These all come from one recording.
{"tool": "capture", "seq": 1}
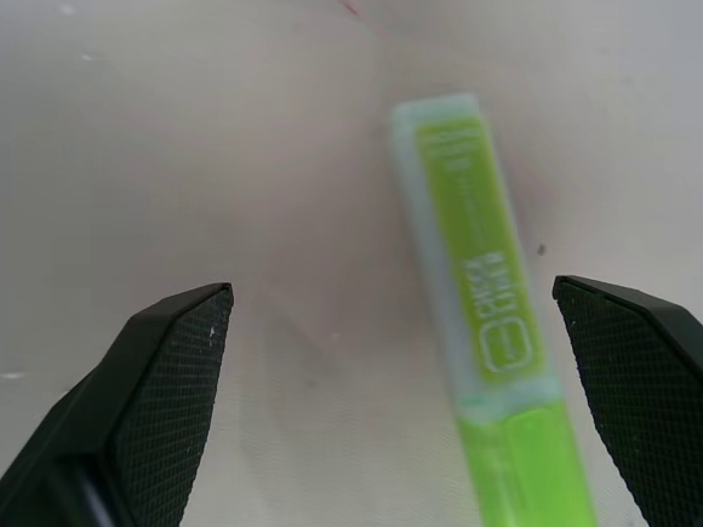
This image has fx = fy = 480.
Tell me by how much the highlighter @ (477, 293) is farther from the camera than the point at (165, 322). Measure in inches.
1.6

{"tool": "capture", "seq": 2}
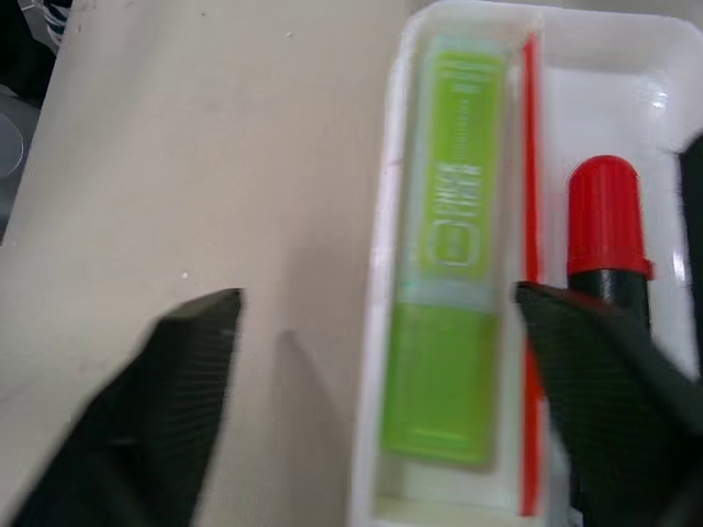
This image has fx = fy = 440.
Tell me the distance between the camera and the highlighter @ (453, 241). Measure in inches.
4.6

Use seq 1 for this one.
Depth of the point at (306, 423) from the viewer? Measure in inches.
4.4

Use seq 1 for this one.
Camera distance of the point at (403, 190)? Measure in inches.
4.8

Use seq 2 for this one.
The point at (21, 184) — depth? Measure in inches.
5.4

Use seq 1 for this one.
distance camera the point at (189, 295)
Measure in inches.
3.5

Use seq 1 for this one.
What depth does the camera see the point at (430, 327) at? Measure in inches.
4.7

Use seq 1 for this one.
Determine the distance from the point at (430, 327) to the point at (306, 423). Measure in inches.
1.5

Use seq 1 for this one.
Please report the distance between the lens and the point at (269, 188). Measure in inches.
4.7

